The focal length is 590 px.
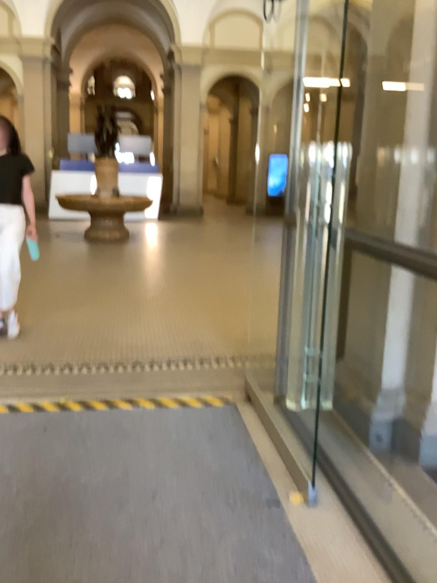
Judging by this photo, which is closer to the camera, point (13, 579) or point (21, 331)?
point (13, 579)

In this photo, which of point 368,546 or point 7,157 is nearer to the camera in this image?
point 368,546

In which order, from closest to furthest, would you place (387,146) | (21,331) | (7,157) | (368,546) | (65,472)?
(368,546), (65,472), (387,146), (7,157), (21,331)

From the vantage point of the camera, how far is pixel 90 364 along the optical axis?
4308mm

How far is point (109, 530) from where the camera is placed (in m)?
2.38

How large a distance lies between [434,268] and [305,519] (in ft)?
4.09

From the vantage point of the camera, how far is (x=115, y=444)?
122 inches

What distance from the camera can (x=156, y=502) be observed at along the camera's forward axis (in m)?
2.58

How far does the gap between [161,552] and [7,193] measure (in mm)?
3283

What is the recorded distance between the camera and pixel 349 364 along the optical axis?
3.63 m

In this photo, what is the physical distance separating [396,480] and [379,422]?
1.18ft

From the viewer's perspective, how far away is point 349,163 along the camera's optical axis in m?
3.05

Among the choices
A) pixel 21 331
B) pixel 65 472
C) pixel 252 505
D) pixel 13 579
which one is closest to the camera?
pixel 13 579

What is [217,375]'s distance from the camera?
4180 mm

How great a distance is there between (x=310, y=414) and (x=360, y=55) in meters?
1.88

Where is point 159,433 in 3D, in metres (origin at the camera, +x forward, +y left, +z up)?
(3.25, 0.32, -0.77)

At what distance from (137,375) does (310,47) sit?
7.83ft

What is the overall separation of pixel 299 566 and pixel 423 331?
4.57ft

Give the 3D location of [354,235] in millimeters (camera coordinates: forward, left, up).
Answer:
(2392, -546, 226)

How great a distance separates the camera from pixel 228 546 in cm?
231

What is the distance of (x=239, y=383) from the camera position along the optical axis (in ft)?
13.2

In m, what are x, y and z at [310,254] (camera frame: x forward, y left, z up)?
(2.57, -0.40, 0.16)

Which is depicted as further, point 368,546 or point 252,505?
point 252,505
